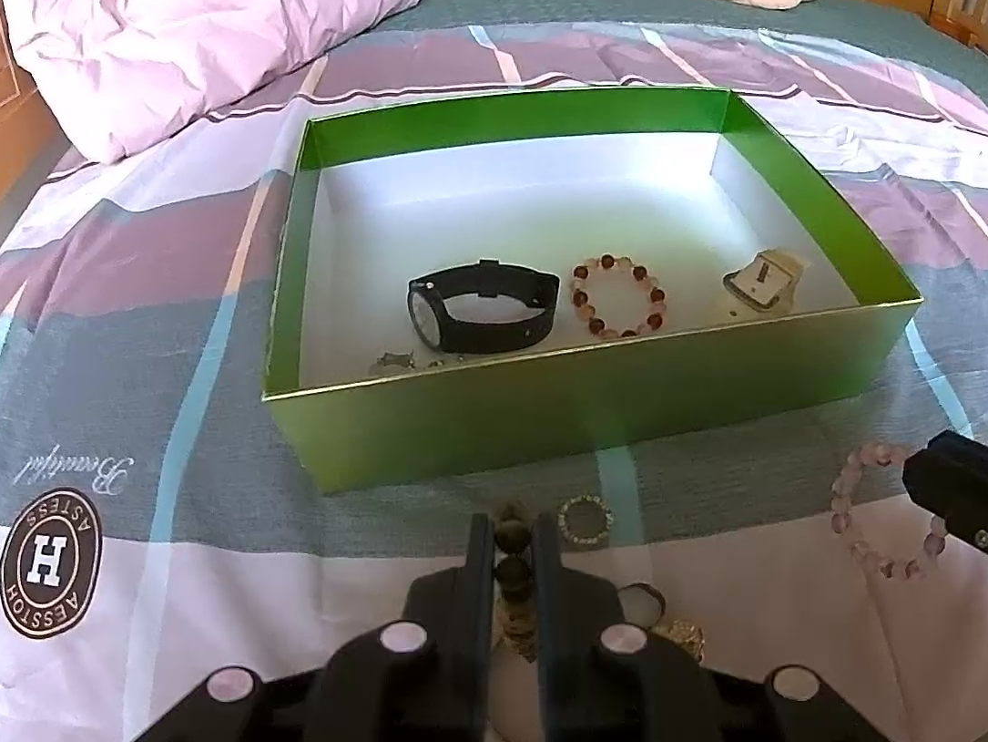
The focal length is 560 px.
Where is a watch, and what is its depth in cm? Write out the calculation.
Position in the image: (485, 279)
Opposite edges: (408, 307), (555, 307)
Size in pixels = 555 - 408 = 147 px
Real size ~ 7.3 cm
Distance = focal length * real size / size in pixels = 560 * 7.3 / 147 = 27.8 cm
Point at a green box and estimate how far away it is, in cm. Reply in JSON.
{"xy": [500, 411], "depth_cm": 19.6}
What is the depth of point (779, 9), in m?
0.723
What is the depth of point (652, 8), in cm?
65.4
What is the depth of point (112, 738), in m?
0.152
